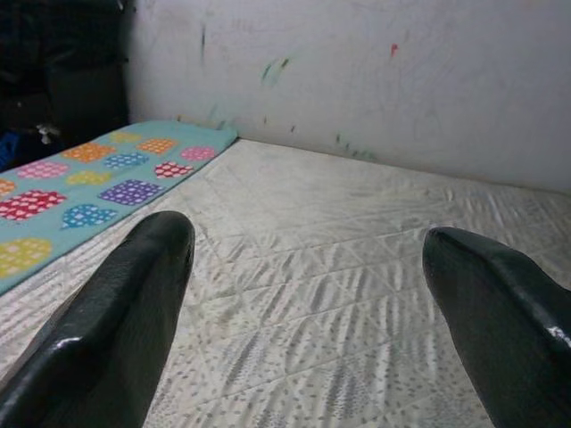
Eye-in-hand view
The estimated distance from the spot at (x=412, y=395) to the marked white wall at (x=357, y=72) is 40.3 in.
The estimated distance from the spot at (x=258, y=321) to the spot at (x=436, y=25) is 40.1 in.
The estimated distance from the spot at (x=188, y=170) to the spot at (x=226, y=350) is 27.1 in.
The estimated distance from the spot at (x=256, y=283) to the spot at (x=277, y=18) is 38.3 in.
